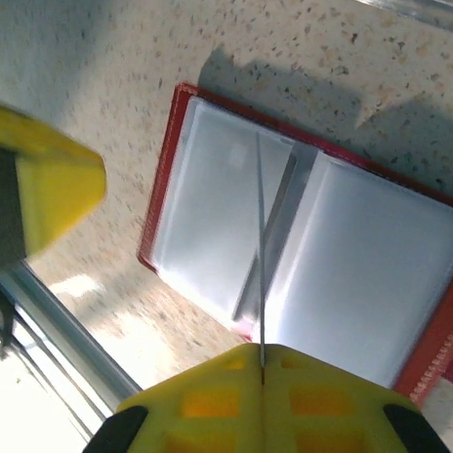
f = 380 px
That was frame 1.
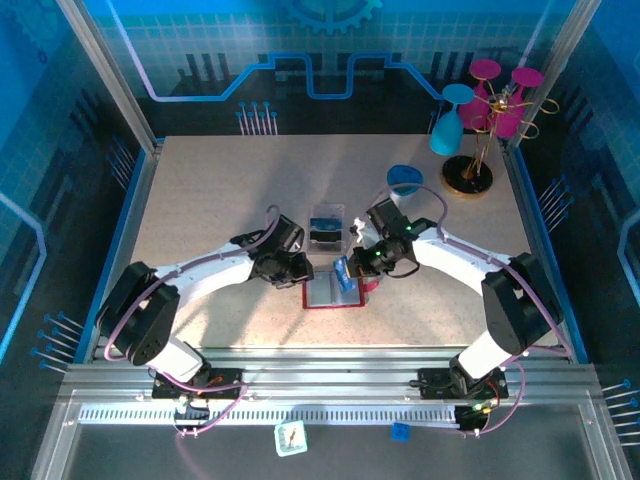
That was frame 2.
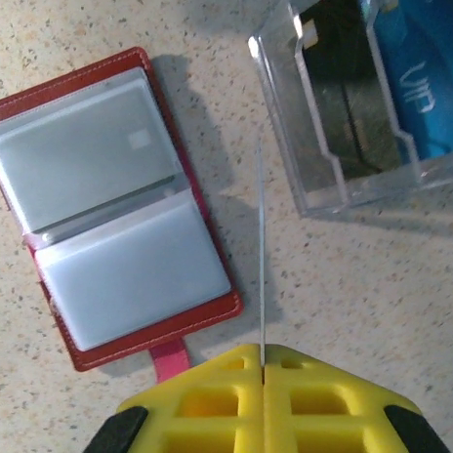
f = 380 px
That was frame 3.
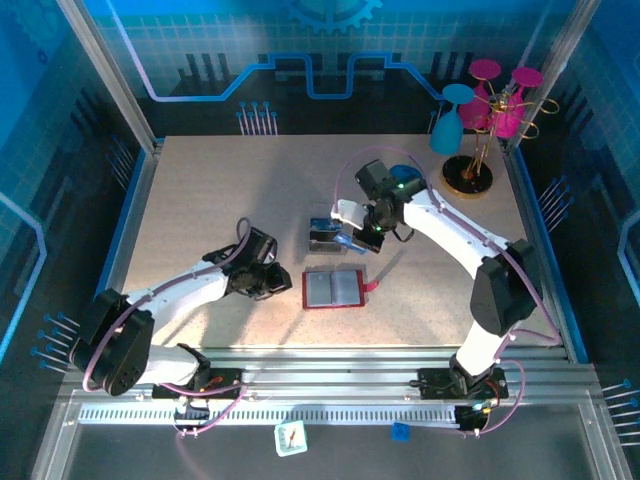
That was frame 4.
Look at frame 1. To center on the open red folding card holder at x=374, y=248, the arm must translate right.
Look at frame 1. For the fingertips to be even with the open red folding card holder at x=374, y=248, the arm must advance 5.4 centimetres.
